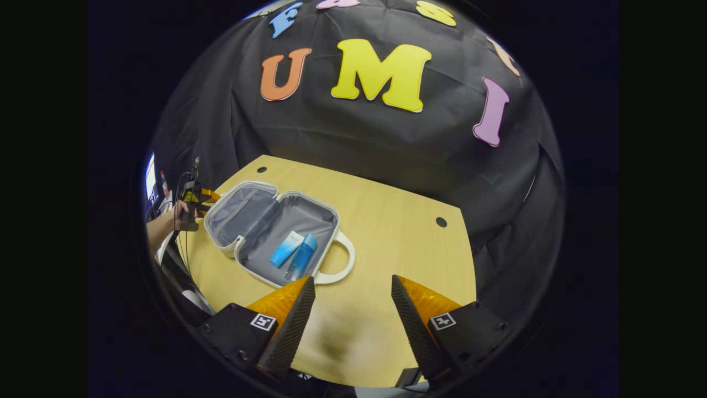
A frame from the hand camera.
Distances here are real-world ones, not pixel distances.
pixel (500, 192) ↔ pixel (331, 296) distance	86.1 centimeters
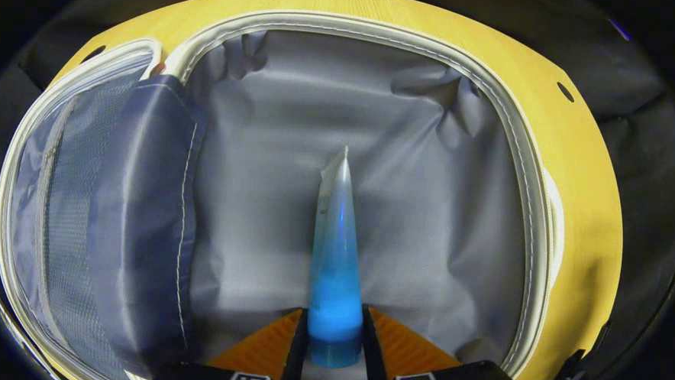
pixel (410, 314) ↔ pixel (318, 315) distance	6.9 centimeters
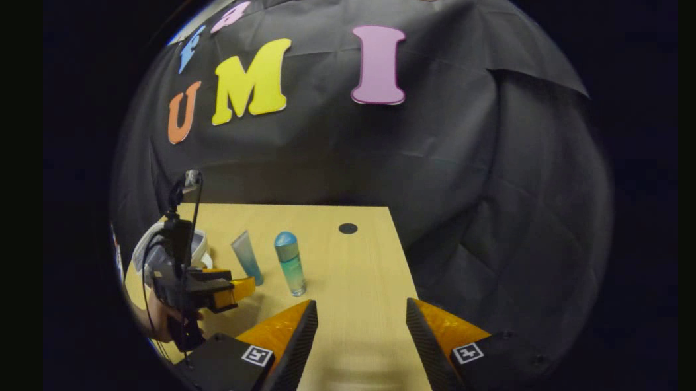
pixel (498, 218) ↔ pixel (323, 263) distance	71.7 centimeters
